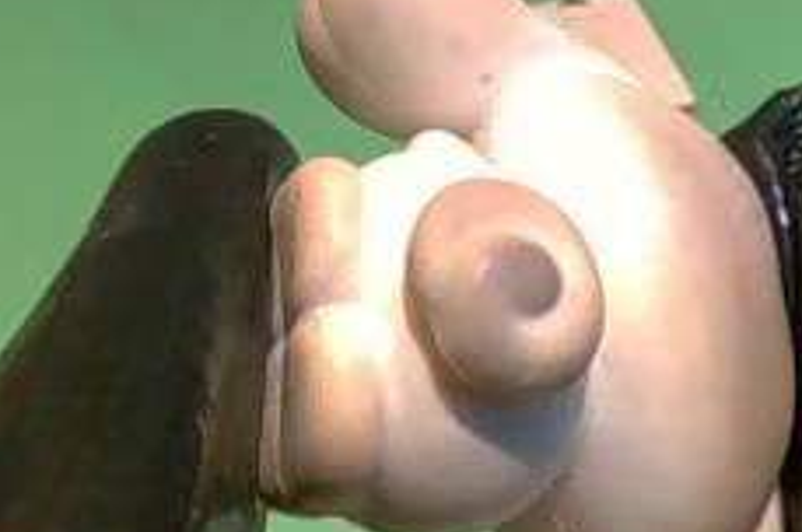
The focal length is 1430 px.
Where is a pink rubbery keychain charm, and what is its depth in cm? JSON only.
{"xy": [534, 351], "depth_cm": 7.6}
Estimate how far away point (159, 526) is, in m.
0.060
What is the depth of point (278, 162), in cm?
9.2
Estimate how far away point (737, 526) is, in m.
0.082
